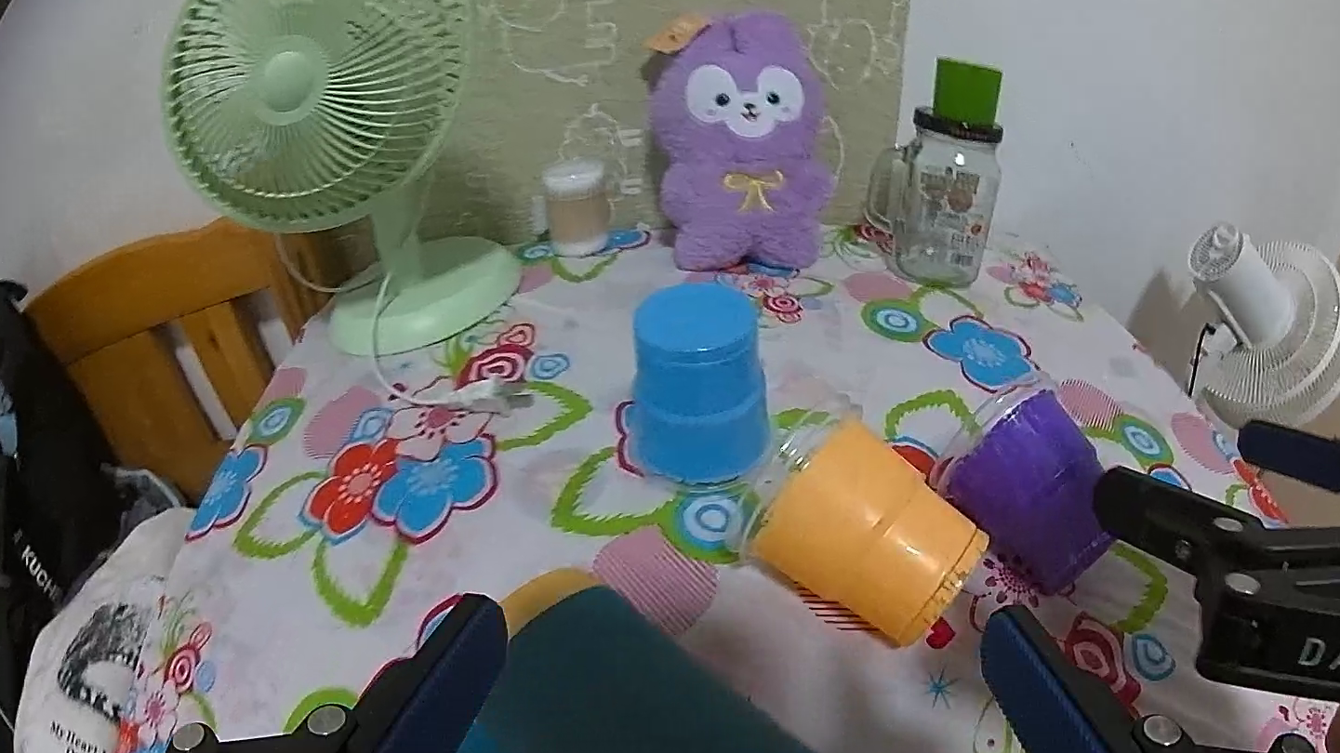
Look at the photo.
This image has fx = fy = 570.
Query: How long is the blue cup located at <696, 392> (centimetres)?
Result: 9.2 cm
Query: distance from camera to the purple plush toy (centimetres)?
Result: 39.1 cm
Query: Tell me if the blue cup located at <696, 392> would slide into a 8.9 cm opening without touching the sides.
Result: yes
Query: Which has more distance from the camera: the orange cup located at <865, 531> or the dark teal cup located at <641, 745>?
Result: the orange cup
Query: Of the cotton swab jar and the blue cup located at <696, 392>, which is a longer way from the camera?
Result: the cotton swab jar
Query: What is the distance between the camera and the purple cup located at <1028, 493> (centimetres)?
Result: 21.3 cm
